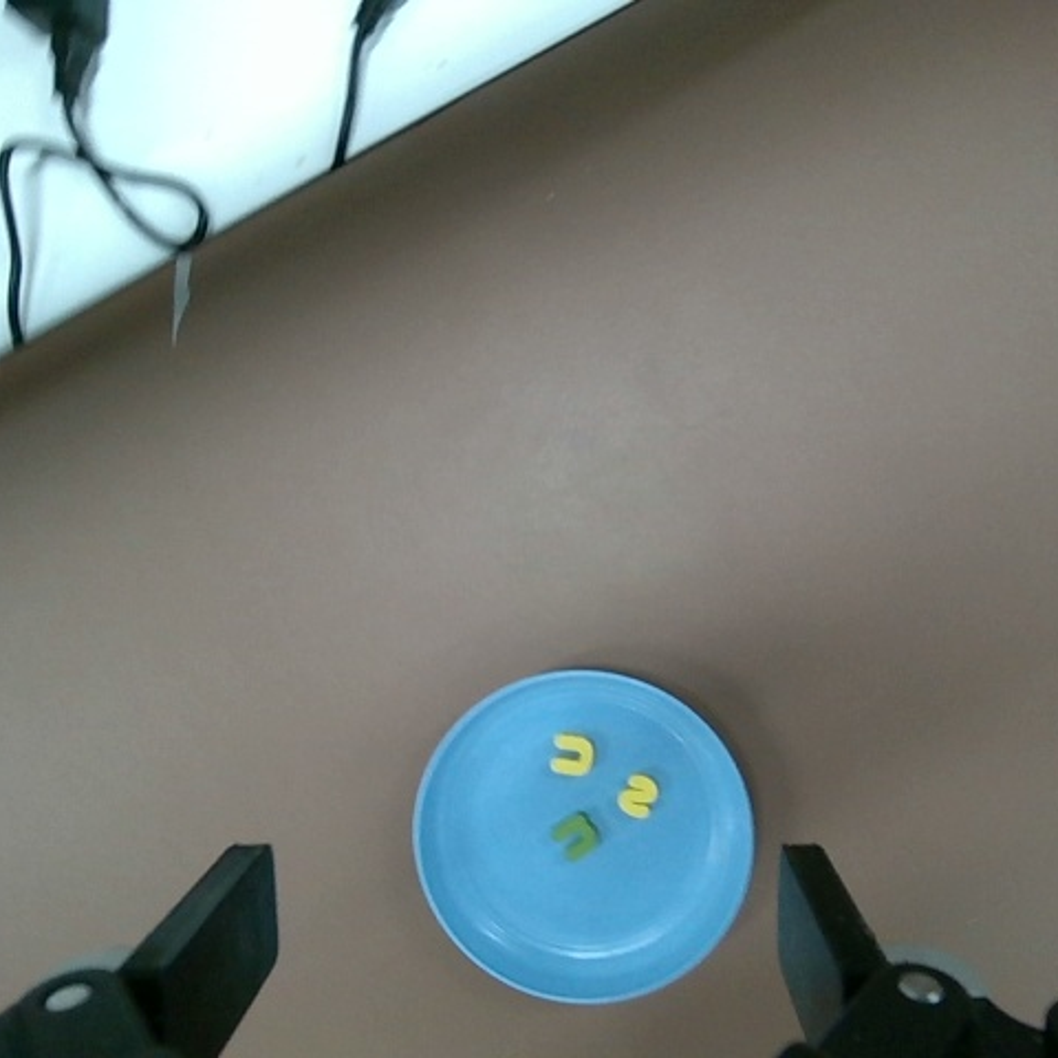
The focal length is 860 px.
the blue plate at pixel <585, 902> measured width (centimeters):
19.9
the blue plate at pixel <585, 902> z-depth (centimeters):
51.1
